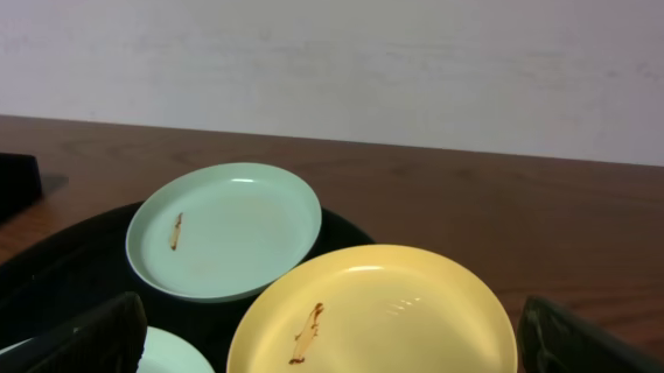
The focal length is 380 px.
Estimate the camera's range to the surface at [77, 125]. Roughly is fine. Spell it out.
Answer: Sixty-seven centimetres
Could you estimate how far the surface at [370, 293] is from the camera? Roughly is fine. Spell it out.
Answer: Thirty-one centimetres
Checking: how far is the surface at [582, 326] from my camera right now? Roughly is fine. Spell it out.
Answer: Eight centimetres
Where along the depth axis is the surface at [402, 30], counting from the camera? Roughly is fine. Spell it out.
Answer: Fifty-three centimetres
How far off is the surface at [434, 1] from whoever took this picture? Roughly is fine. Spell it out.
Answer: Fifty centimetres
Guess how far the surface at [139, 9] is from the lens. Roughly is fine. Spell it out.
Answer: Fifty-seven centimetres
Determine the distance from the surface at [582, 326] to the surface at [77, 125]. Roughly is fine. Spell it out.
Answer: Eighty centimetres
